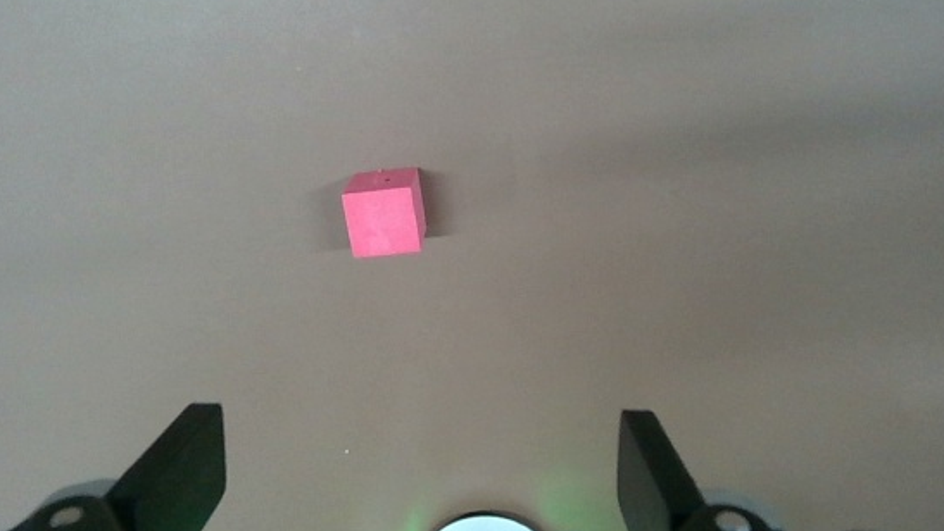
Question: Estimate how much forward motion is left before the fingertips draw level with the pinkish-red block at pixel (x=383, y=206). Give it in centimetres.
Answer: 40.4 centimetres

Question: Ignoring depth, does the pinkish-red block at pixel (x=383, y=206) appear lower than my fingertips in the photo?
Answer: no

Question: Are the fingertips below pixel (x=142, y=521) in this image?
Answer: no

